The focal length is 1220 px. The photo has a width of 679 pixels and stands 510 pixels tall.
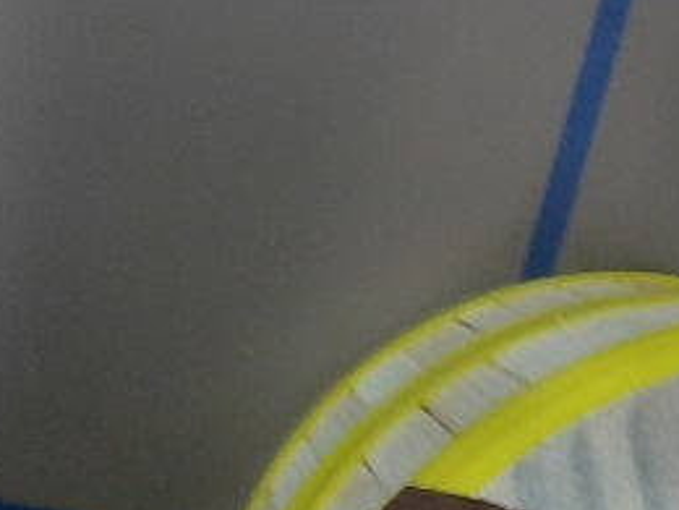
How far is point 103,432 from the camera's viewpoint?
1.152 ft

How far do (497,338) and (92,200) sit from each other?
12.3cm

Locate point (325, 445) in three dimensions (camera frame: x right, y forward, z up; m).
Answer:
(-0.004, 0.315, -0.049)

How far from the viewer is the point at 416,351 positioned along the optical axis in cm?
33.3

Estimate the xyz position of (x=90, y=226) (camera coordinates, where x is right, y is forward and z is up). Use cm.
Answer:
(-6.8, 34.6, 0.8)

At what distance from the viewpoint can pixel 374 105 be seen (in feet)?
1.15

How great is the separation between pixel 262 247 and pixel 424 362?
0.208ft

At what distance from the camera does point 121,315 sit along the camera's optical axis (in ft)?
1.15

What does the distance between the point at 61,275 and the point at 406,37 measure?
0.12 m

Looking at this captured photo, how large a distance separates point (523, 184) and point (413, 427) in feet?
0.36

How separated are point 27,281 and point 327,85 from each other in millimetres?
99

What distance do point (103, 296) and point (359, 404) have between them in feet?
0.26

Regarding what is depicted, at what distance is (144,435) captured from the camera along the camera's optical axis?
1.157 ft

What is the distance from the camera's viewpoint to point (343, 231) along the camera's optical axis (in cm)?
35.4

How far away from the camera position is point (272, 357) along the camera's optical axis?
0.35m

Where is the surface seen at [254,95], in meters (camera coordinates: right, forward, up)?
(-0.023, 0.347, 0.045)

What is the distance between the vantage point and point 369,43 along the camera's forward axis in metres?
0.35

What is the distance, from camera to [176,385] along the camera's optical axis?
0.35m
